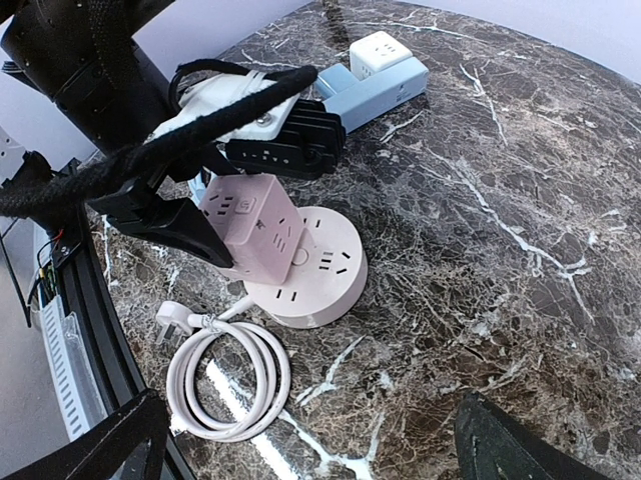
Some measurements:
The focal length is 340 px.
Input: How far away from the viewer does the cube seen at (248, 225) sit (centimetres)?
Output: approx. 21.5 centimetres
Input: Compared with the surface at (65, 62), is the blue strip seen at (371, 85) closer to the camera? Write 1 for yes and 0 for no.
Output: 0
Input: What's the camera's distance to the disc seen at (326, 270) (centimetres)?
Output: approx. 25.7 centimetres
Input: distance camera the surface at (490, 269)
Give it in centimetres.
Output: approx. 24.9 centimetres
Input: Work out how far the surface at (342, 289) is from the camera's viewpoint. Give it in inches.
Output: approx. 9.7 inches
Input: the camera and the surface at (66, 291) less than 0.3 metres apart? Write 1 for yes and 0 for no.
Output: 0
